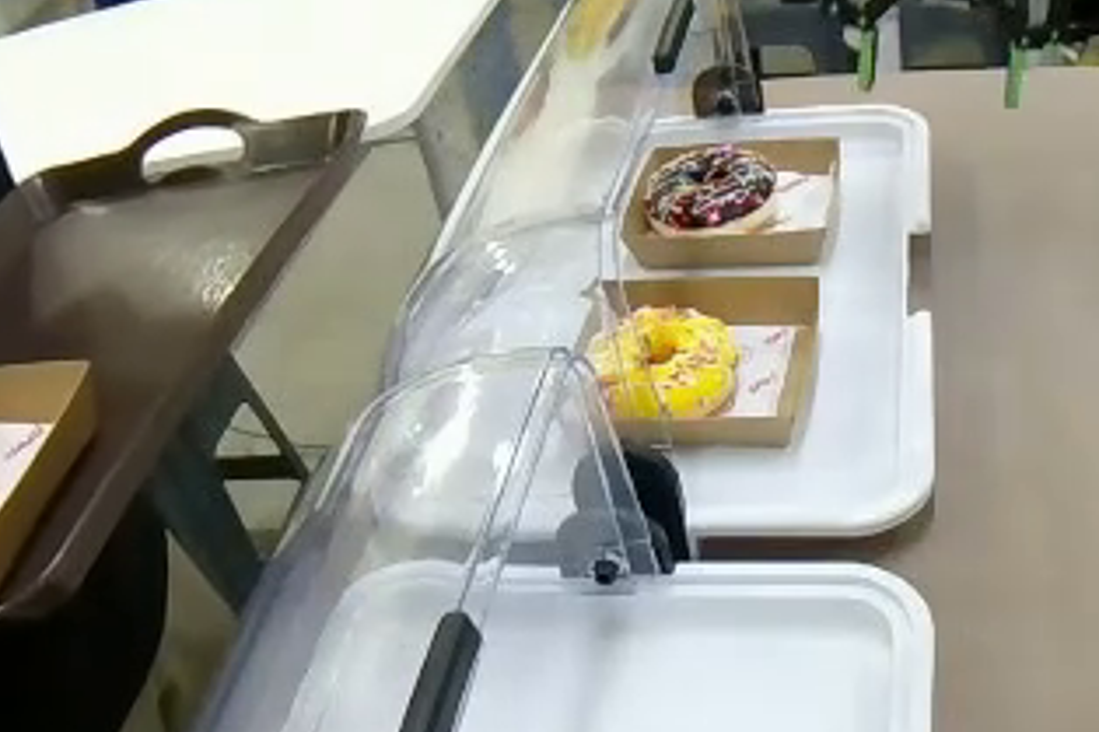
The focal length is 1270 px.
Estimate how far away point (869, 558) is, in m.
0.645
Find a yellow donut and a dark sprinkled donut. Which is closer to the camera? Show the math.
Yellow donut: pixel (673, 358), depth ≈ 72.9 cm
Dark sprinkled donut: pixel (712, 187), depth ≈ 85.4 cm
Depths: 72.9 < 85.4
Closer to the camera: yellow donut
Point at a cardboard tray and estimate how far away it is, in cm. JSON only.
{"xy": [796, 246], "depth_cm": 82.8}
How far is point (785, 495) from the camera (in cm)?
66.9
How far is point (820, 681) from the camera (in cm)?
58.5
